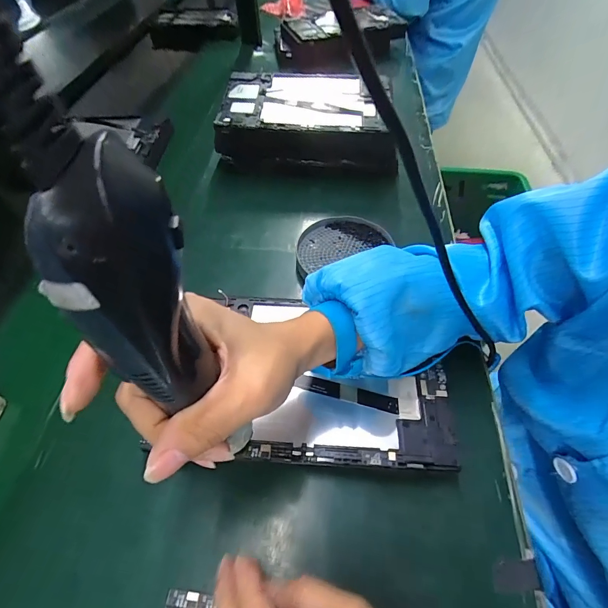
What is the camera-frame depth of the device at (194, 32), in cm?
87.7
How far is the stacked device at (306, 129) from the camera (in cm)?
51.3
